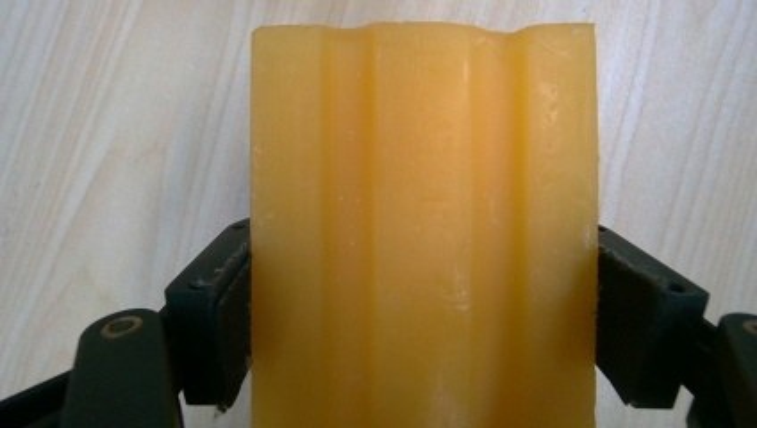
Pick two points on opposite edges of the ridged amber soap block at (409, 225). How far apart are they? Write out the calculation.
Physical size ≈ 6.7 cm
Opposite edges: (252, 225), (597, 225)
Size in the image = 597 − 252 = 345 px
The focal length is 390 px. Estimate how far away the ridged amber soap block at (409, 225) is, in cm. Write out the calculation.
Depth = focal length × physical size / size in the image = 390 × 6.7 / 345 = 7.6 cm
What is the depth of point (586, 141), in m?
0.074
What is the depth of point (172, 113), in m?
0.141
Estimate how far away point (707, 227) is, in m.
0.130
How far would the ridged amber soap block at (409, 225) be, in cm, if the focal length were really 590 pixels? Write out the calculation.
Depth = focal length × physical size / size in the image = 590 × 6.7 / 345 = 11.5 cm
